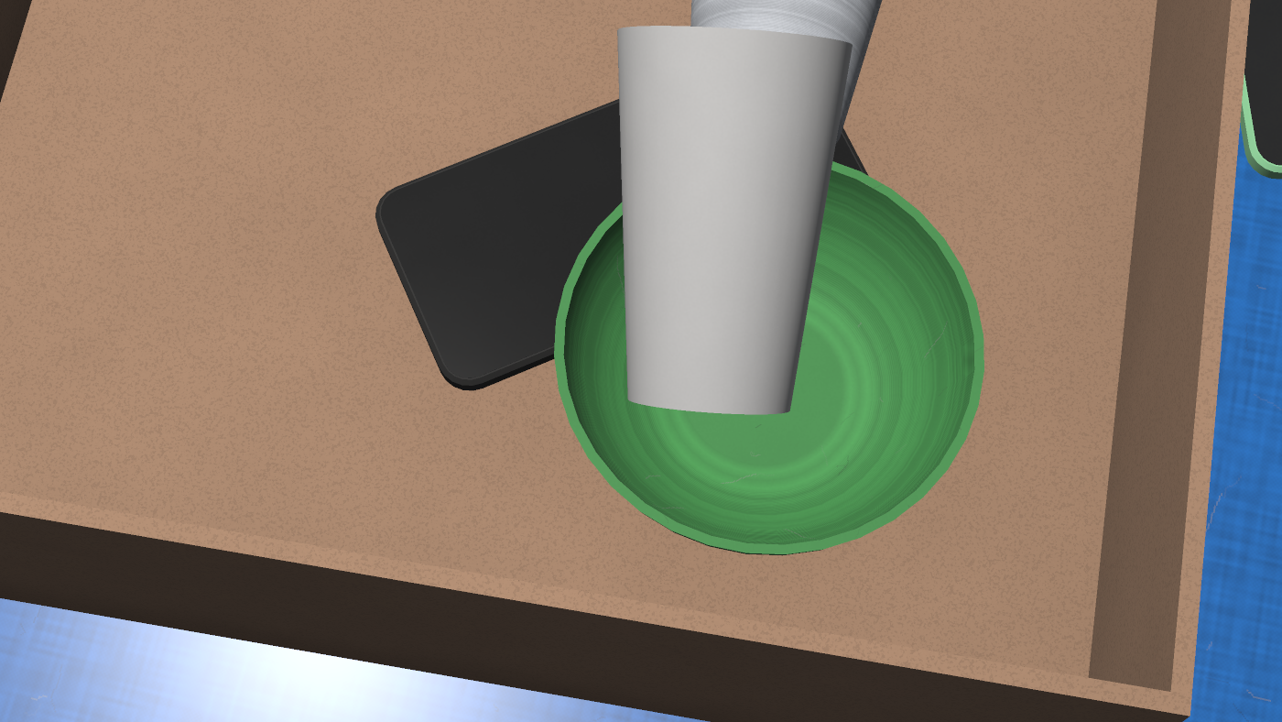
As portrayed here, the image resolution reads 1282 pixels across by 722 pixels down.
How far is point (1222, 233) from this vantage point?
0.58 metres

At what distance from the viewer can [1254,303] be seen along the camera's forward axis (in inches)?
27.79

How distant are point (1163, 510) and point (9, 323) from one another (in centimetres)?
37.5

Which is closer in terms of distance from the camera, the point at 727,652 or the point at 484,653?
the point at 727,652

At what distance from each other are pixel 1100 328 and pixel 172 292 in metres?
0.31

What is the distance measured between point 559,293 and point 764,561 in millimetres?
111

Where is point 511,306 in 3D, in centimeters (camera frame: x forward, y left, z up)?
(69.2, 4.3, 1.8)

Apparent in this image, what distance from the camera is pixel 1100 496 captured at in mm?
679

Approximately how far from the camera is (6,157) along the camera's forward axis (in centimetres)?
71.9

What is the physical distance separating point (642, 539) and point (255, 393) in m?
0.14

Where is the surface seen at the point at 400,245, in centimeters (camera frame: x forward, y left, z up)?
(69.9, 8.0, 3.8)

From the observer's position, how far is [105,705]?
658mm

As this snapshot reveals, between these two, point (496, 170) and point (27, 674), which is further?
point (496, 170)

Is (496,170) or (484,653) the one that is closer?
(484,653)

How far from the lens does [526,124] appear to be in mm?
724

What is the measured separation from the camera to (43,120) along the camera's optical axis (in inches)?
28.49

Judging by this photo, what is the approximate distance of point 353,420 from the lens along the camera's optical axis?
0.69m
